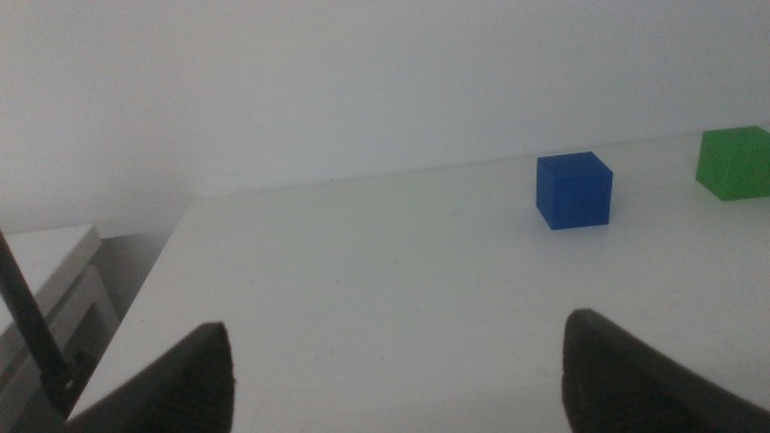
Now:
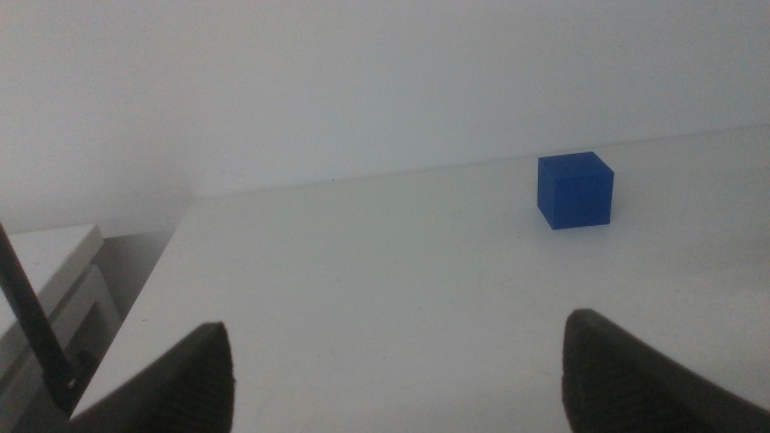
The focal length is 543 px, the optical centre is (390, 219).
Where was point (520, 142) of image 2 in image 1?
[519, 142]
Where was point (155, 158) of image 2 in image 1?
[153, 158]
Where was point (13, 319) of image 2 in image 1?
[11, 320]
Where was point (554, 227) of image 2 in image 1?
[553, 228]
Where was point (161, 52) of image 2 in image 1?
[159, 52]
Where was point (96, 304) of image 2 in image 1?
[94, 305]
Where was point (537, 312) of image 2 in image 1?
[536, 312]
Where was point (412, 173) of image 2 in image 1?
[410, 174]
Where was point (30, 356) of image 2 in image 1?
[28, 357]
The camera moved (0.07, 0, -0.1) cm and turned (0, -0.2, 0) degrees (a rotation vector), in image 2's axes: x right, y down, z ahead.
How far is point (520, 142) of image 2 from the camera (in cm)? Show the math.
In image 1: (519, 142)
Lens distortion: small
Without the rotation = (519, 142) rotated by (0, 0.2, 0) degrees = (521, 142)
Shift in x = 521 - 520 = 1 px, too small to triangulate
Depth by eye ≈ 64.9 cm
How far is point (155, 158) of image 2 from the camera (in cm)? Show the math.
In image 1: (153, 158)
Lens distortion: small
Without the rotation = (153, 158) rotated by (0, 0.2, 0) degrees = (155, 158)
Shift in x = 155 - 155 = 0 px, too small to triangulate
Depth by eye ≈ 64.2 cm
